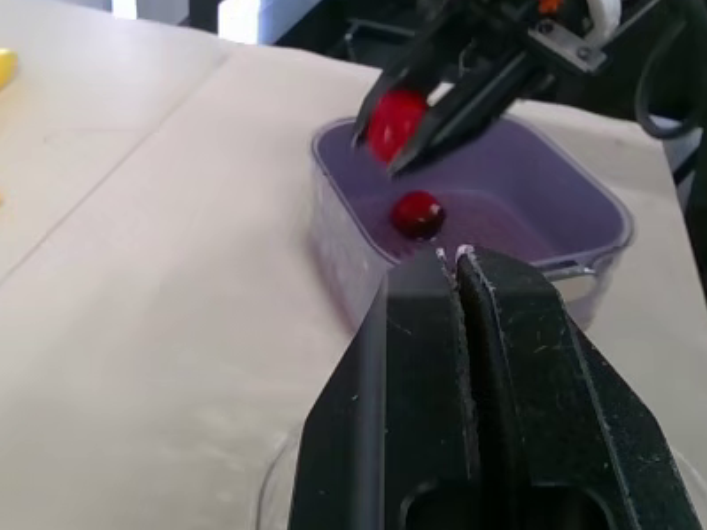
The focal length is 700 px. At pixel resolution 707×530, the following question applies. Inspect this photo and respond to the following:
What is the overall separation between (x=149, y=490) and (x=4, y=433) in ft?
0.225

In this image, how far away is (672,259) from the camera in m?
0.453

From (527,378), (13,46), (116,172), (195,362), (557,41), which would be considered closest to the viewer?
(527,378)

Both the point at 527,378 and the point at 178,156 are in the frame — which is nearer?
the point at 527,378

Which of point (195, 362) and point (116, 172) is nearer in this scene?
point (195, 362)

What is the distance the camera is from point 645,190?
0.516m

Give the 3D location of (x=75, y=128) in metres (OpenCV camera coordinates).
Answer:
(-0.192, -0.095, 0.488)

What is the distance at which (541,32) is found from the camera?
10.80 inches

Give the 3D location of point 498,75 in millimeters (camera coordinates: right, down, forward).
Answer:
(60, -78, 281)

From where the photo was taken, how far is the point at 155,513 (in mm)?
282

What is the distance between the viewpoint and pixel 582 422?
0.204ft

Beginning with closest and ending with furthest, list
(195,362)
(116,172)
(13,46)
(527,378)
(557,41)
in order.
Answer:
1. (527,378)
2. (557,41)
3. (195,362)
4. (116,172)
5. (13,46)

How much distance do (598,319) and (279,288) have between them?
18.1cm

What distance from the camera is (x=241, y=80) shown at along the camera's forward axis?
57.1 centimetres

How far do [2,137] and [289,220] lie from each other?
0.206 m

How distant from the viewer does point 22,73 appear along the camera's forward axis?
1.764 ft

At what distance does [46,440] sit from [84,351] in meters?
0.050

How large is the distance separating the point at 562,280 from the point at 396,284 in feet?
0.792

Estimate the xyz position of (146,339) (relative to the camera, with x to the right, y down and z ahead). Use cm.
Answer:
(-10.1, 3.6, 35.0)

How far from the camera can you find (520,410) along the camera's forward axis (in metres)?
0.063

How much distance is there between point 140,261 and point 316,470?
1.140 feet

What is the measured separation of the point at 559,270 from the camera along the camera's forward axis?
0.299 metres

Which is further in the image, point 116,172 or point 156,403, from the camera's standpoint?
point 116,172
